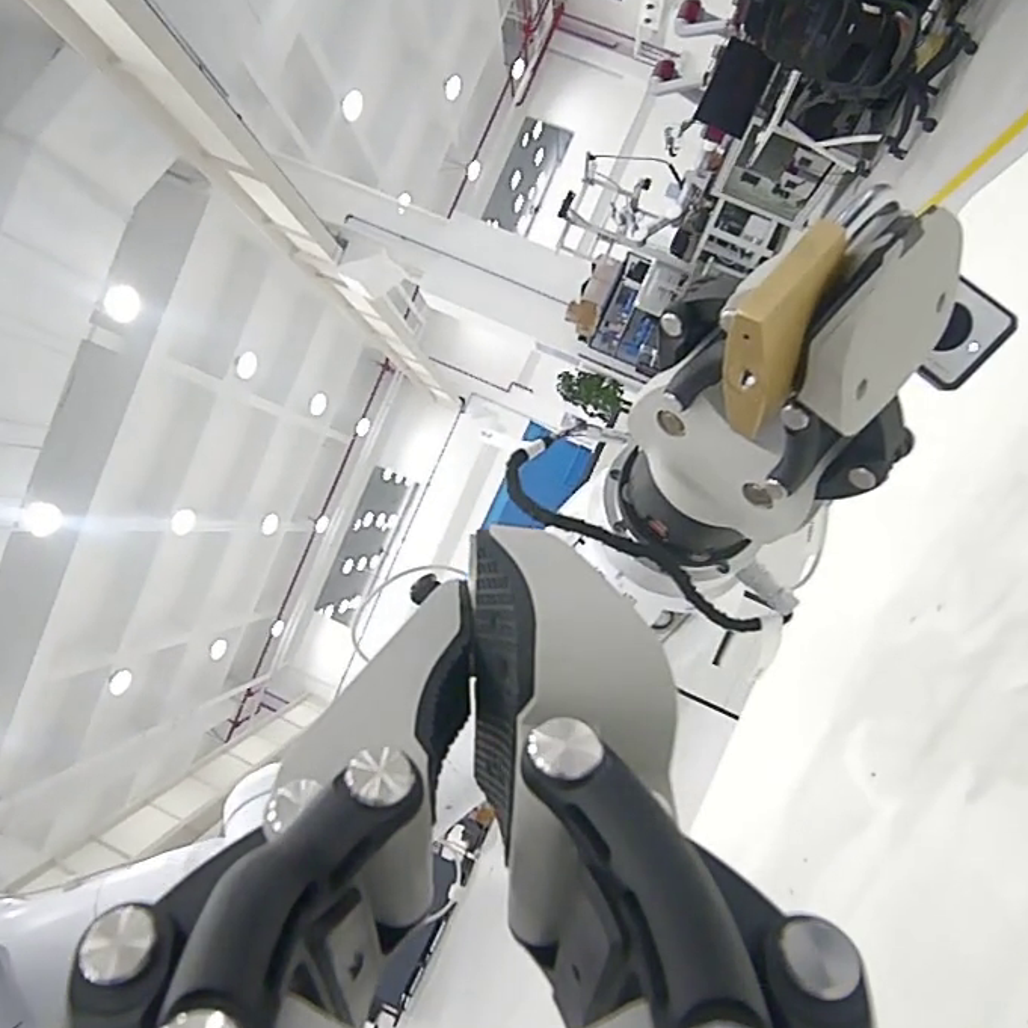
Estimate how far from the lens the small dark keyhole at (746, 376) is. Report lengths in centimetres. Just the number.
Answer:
18.0
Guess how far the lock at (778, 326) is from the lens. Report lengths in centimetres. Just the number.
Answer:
16.6
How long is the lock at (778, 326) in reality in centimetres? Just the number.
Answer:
4.7
